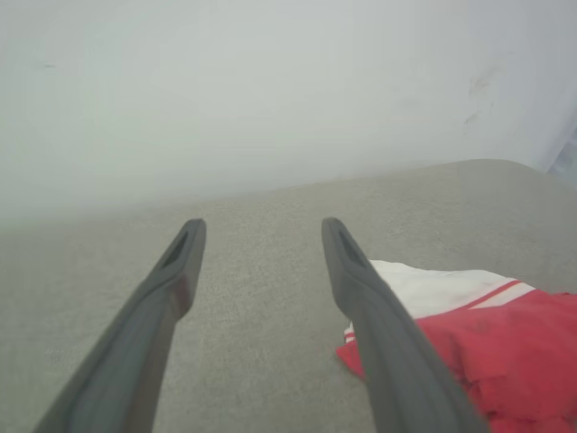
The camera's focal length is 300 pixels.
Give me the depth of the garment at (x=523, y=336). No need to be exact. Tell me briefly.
19 centimeters.

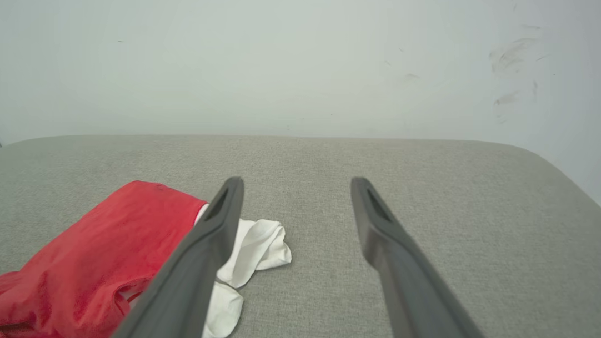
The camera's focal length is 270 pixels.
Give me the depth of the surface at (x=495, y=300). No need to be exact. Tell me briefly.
23 centimeters.

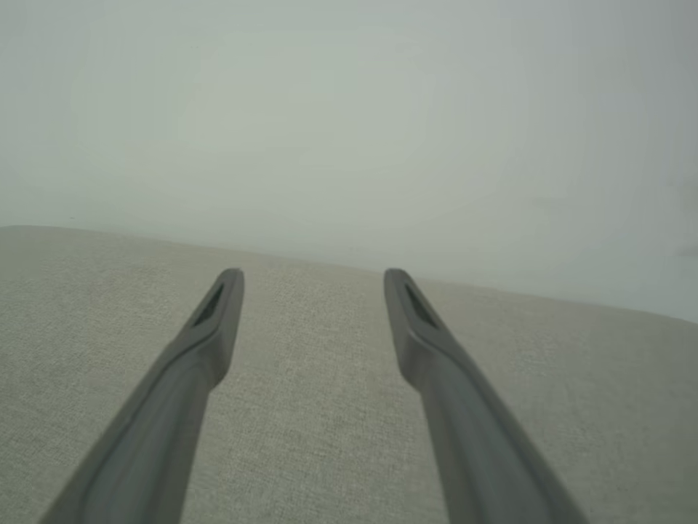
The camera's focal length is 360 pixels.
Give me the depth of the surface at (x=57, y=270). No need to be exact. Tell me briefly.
40 centimeters.

